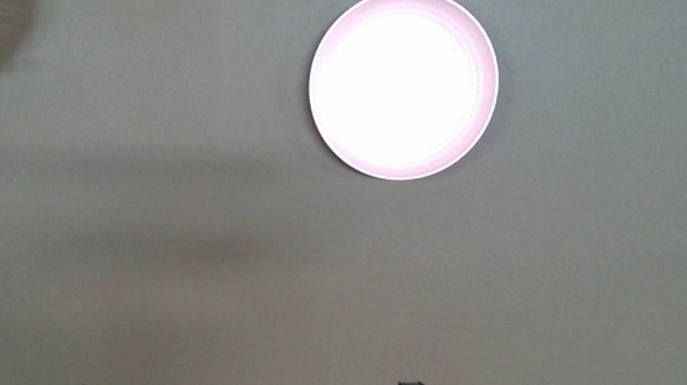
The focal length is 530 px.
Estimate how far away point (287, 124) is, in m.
0.59
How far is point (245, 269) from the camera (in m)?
0.62
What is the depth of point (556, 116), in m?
0.56
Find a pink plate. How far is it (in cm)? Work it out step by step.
Position in the image: (405, 74)
Endpoints: (310, 84), (498, 84)
Size in pixels = 498 − 310 = 188 px
Actual size ≈ 19.6 cm
Depth = focal length × actual size / size in pixels = 530 × 19.6 / 188 = 55.3 cm
